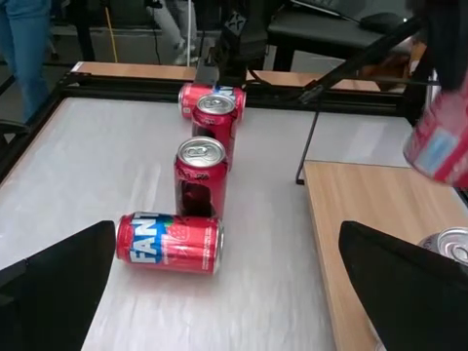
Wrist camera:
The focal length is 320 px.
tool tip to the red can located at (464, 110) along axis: 5.0 in
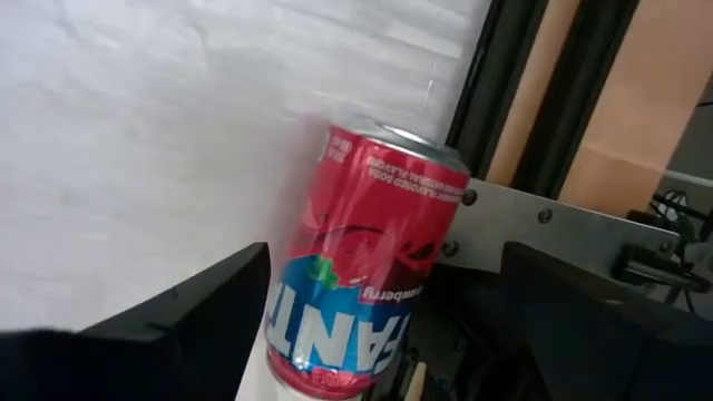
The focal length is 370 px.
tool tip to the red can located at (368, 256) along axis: 0.9 in
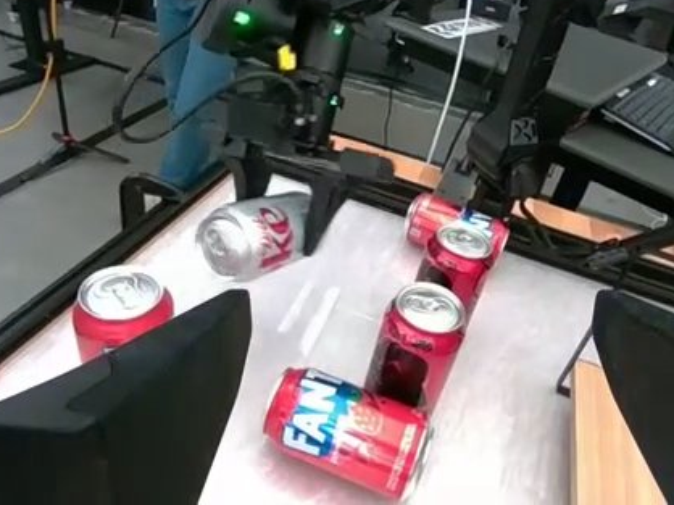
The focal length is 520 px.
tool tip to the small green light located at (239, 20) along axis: 12.3 in
